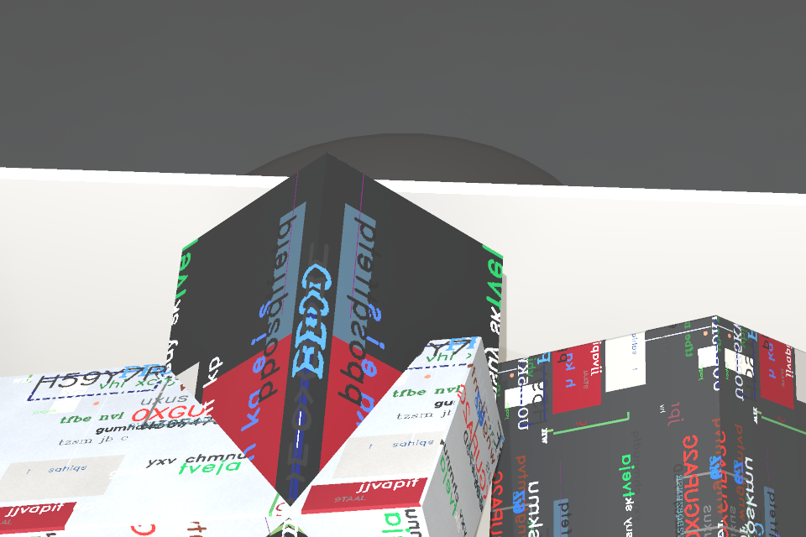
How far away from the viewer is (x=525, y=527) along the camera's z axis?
29.59 inches

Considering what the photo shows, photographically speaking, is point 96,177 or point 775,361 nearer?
point 775,361

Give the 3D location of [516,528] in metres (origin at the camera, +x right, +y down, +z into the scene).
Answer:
(0.034, 0.079, 0.754)

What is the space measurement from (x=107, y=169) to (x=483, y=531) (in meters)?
0.416

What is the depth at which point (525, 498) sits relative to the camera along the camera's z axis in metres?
0.755

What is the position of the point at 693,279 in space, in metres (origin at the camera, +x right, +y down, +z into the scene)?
(0.097, 0.004, 0.831)

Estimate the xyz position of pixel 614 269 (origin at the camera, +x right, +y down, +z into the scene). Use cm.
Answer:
(7.1, 0.0, 83.3)

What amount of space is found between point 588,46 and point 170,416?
446mm

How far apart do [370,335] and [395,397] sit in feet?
0.070

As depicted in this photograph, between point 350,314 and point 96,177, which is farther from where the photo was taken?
point 96,177

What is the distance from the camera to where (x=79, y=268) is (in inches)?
34.11

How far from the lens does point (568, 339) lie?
85.9cm

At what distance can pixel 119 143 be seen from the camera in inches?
43.80

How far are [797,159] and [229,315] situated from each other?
389 millimetres

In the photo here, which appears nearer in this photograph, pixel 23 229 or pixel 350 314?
pixel 350 314

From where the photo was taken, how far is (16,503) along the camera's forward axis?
71.8cm

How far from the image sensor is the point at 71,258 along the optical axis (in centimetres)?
86.3

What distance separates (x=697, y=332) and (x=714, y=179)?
1.136ft

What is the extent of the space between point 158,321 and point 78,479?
0.163m

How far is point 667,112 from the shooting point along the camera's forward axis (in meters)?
1.100

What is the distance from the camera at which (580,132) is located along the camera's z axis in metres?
1.094
